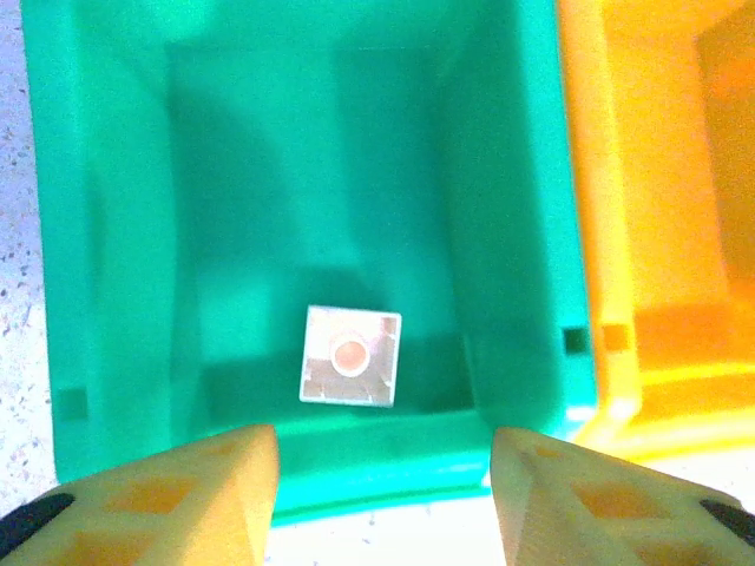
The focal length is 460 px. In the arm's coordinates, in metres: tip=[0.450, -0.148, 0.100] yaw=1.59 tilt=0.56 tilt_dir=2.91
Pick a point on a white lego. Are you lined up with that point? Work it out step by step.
White lego: pixel (350, 355)
Spot straight below the gripper: (356, 396)
Gap right in the picture ≈ -0.002 m
Gap up in the picture ≈ 0.013 m
Picture right, in the arm's axes = (cos(yaw), sin(yaw)) = (cos(1.59), sin(1.59)) = (-0.019, 1.000)
Picture up, in the arm's axes = (-sin(yaw), cos(yaw)) = (-1.000, -0.019)
Move = gap right × picture right + gap up × picture up = -0.002 × (-0.019, 1.000) + 0.013 × (-1.000, -0.019) = (-0.013, -0.002) m
Target = tip + move = (0.450, -0.148) + (-0.013, -0.002) = (0.437, -0.150) m
Distance to move = √((-0.013)² + (-0.002)²) = 0.013 m
Lined up (within 0.02 m)? 0.013 < 0.02, so yes
